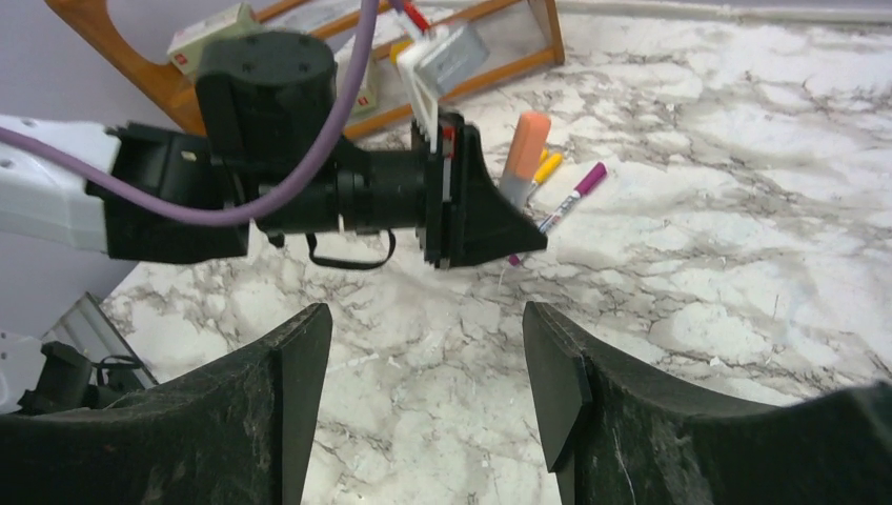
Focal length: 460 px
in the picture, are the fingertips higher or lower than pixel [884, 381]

Higher.

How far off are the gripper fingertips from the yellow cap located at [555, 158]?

38.5cm.

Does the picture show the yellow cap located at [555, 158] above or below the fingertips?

Above.

